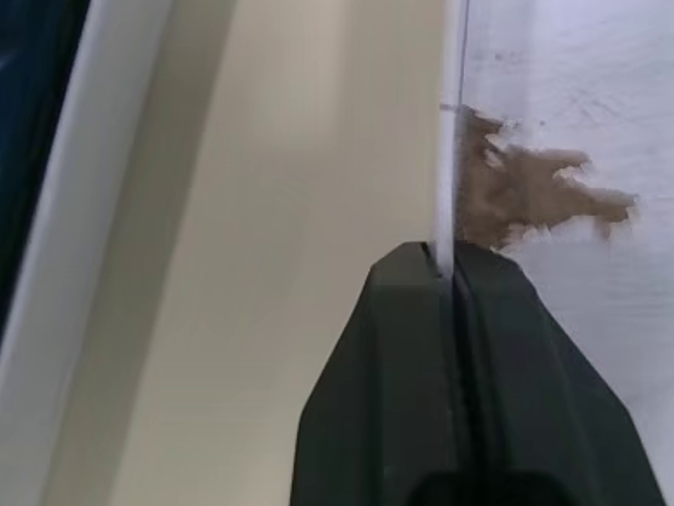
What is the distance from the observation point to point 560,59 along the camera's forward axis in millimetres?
111

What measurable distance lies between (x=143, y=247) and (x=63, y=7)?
0.045m

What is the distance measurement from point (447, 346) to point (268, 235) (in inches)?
2.58

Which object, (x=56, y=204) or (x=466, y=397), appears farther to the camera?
(x=56, y=204)

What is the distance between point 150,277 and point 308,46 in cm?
5.4

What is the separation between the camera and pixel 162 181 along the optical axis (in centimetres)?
13.2

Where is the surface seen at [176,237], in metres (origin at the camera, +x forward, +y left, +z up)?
(0.131, 0.030, 0.003)

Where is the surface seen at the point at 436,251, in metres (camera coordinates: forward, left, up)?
(0.087, -0.013, 0.000)

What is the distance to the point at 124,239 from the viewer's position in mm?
132

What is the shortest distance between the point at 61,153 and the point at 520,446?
0.080 m

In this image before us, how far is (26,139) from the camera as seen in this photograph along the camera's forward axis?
0.104 metres

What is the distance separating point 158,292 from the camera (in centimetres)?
13.1

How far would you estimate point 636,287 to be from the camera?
112 mm

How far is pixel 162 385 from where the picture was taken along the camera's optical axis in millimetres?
129

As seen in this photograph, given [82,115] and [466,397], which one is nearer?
[466,397]

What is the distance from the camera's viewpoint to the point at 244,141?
132mm

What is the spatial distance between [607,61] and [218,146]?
7.2 centimetres

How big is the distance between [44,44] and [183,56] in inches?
1.33

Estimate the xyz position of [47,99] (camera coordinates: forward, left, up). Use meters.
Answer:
(0.105, 0.044, 0.023)

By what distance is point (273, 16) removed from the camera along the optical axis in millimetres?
133
